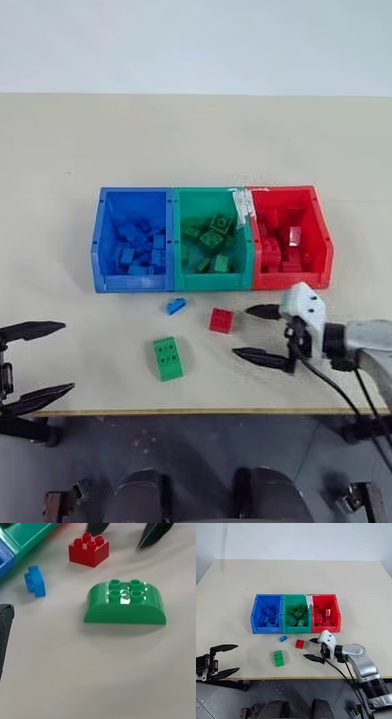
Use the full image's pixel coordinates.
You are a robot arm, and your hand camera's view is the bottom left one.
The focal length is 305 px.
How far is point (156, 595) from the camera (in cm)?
24.0
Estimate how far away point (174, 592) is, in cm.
27.0
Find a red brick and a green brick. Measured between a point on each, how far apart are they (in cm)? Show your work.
Red brick: pixel (88, 550), depth ≈ 31.1 cm
Green brick: pixel (124, 602), depth ≈ 23.0 cm
Offset across the image ≈ 6.0 cm
Depth offset = 31.1 - 23.0 = 8.1 cm
Straight-line distance = sqrt(offset across the image^2 + depth offset^2) = sqrt(6.0^2 + 8.1^2) = 10.1 cm
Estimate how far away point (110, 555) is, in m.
0.34
